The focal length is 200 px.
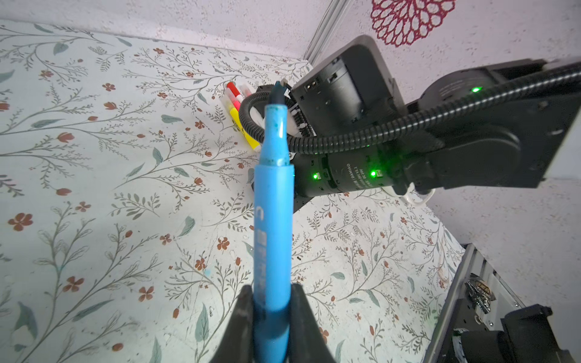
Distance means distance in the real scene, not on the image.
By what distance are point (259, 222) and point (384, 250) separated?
0.406 metres

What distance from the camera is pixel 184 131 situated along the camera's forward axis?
0.338 metres

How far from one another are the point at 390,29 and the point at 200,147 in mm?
619

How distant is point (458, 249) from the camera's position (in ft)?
1.647

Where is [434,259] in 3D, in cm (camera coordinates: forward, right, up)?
(44.0, 35.0, -16.4)

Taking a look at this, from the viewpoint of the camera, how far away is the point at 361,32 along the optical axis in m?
0.632

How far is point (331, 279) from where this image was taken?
0.310 m

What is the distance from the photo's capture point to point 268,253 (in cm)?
6.8

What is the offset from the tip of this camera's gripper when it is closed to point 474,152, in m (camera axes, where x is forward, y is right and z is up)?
(0.030, 0.124, 0.066)

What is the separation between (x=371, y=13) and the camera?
600 millimetres

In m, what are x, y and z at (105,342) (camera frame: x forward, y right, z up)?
(0.181, -0.150, -0.137)

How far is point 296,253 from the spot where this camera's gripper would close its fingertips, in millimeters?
224

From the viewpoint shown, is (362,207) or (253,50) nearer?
(362,207)

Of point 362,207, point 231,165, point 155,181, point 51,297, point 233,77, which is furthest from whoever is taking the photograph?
point 233,77

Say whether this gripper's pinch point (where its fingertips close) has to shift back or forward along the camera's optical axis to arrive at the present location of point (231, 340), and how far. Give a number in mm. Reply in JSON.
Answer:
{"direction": "back", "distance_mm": 38}

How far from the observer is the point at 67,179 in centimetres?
23.3

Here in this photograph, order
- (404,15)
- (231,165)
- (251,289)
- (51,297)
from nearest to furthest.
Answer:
(251,289) → (51,297) → (231,165) → (404,15)

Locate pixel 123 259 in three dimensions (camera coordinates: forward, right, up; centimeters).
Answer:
(21.7, -16.0, -8.0)

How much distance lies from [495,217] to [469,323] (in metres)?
0.272

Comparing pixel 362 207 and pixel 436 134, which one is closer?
pixel 436 134

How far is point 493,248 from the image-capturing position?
0.512 meters

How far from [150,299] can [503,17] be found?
2.535 ft

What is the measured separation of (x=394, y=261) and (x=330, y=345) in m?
0.208

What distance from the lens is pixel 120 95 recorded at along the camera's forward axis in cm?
32.1

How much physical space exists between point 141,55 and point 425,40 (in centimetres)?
66.8

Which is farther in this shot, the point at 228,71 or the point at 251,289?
the point at 228,71

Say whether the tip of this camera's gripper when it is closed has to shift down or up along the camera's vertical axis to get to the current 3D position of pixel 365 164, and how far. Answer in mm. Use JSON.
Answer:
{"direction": "up", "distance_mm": 63}
